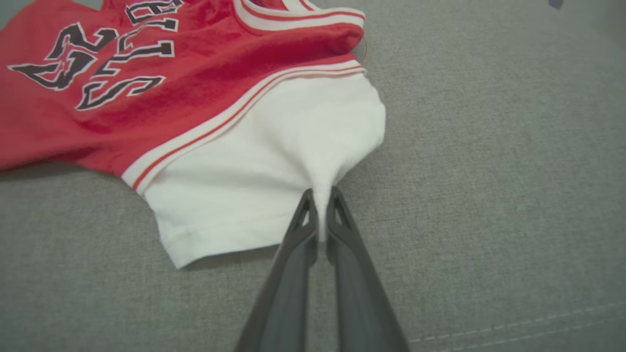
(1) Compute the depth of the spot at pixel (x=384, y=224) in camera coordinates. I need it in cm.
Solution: It's about 12.0 centimetres away.
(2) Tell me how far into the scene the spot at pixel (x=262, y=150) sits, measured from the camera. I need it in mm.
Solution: 131 millimetres.
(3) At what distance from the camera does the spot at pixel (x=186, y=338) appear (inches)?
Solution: Around 4.1 inches.
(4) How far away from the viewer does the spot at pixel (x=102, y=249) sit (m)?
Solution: The depth is 0.125 metres.
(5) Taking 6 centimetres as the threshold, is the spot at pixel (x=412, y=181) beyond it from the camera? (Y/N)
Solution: Y
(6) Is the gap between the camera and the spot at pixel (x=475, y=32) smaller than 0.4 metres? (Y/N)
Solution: Y
